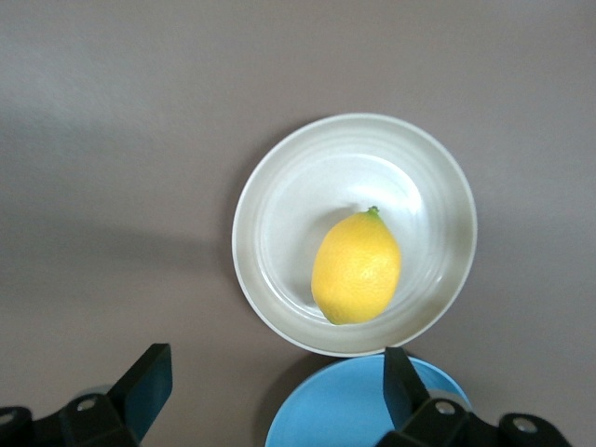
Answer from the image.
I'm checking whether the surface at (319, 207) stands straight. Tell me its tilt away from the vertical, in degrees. 88
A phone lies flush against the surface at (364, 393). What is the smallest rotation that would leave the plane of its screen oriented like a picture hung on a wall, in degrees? 83
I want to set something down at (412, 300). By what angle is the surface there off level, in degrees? 24
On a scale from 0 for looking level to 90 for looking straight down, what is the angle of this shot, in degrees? 79
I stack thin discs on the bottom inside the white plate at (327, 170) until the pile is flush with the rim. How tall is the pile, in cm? 2.1
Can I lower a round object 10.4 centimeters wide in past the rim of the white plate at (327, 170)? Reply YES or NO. YES
